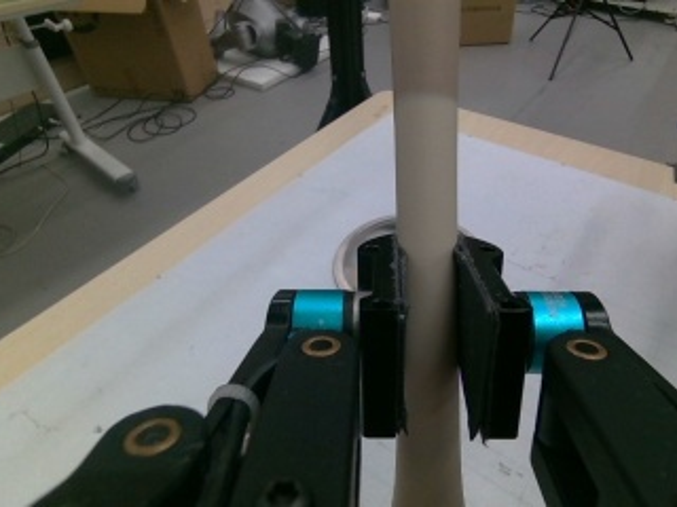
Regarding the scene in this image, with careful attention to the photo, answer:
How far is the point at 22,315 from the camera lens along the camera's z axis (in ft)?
4.124

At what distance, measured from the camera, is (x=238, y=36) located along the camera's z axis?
7.530 ft

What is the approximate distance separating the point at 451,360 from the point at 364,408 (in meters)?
0.027

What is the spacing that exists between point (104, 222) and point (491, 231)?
139.6 centimetres

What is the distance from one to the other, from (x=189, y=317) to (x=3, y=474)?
155 mm

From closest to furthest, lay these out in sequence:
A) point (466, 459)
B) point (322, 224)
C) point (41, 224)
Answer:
point (466, 459), point (322, 224), point (41, 224)

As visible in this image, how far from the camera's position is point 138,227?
1.499 m

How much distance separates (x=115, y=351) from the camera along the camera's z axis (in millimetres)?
387

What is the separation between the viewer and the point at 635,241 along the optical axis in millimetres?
440

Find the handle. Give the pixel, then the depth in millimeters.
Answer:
[428,212], 92 millimeters

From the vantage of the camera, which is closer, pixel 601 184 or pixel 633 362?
pixel 633 362

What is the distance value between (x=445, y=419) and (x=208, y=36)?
2.378 m

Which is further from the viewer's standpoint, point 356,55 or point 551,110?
point 551,110

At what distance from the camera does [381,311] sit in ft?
0.245

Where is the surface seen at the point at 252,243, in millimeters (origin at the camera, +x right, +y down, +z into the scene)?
(-85, -10, 474)

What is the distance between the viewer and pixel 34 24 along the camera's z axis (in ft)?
5.439

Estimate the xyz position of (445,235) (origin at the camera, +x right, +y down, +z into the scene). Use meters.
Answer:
(0.022, -0.004, 0.094)

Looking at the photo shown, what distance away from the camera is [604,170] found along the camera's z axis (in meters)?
0.554
